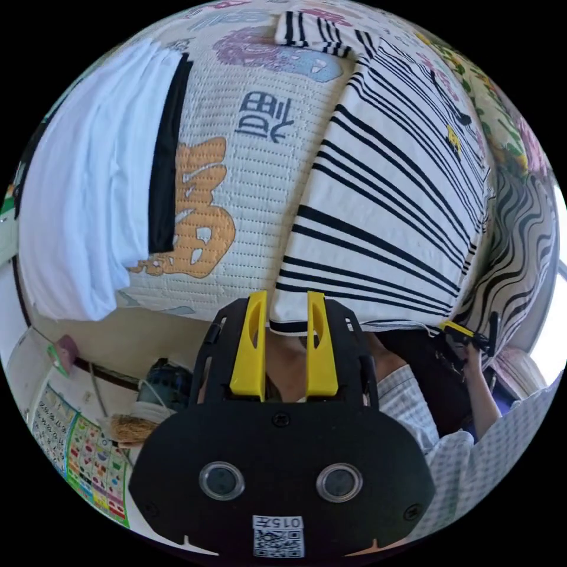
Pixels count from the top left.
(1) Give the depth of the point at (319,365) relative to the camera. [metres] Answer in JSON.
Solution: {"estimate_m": 0.070}
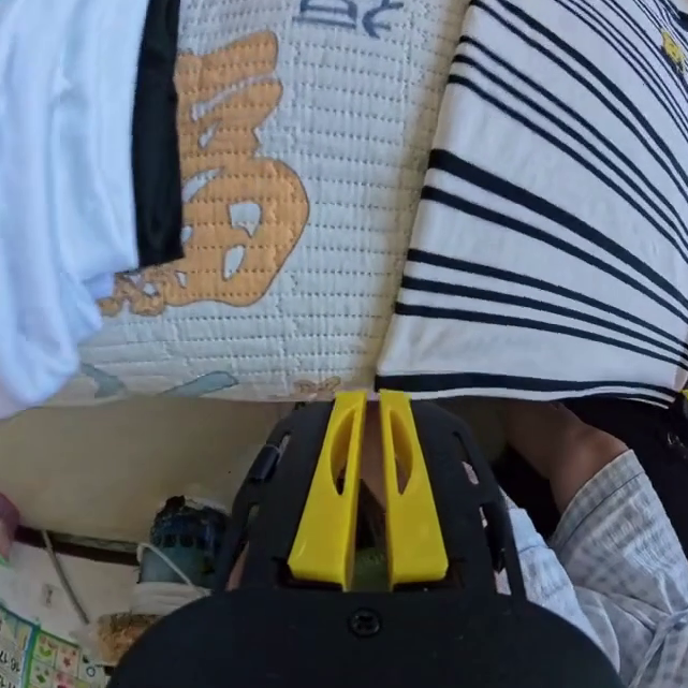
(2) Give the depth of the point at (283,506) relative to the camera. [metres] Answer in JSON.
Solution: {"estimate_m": 0.071}
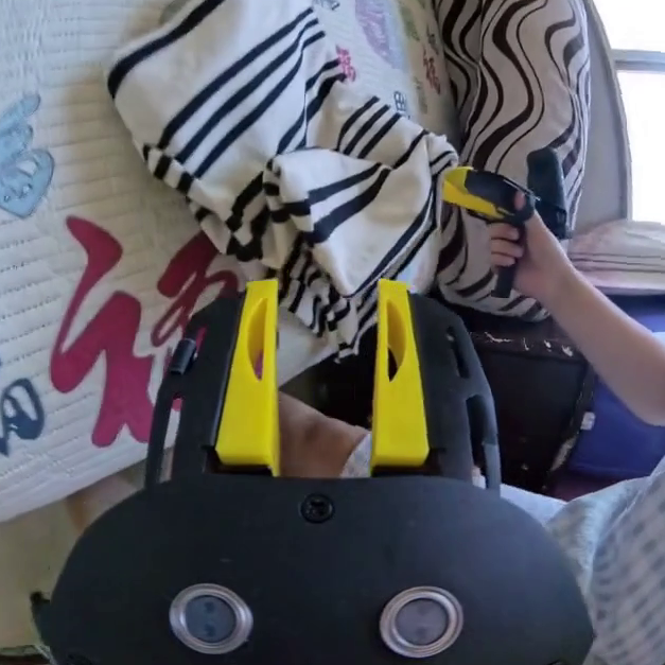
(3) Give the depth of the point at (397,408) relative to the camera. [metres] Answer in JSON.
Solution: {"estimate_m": 0.076}
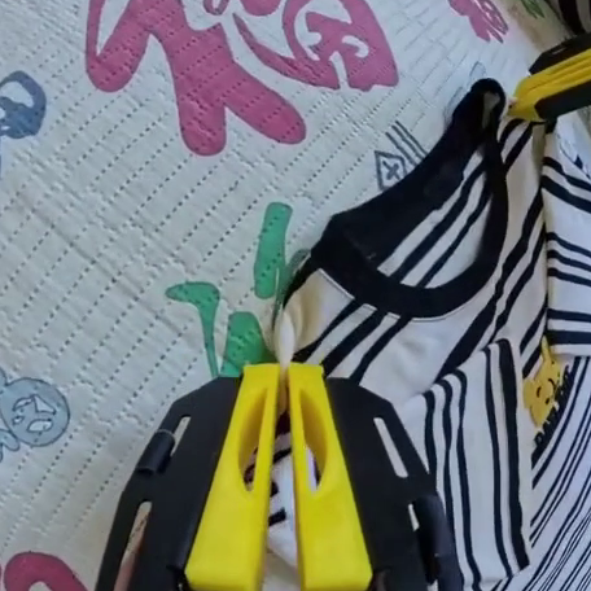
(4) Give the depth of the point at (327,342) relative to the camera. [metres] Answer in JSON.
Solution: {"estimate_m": 0.175}
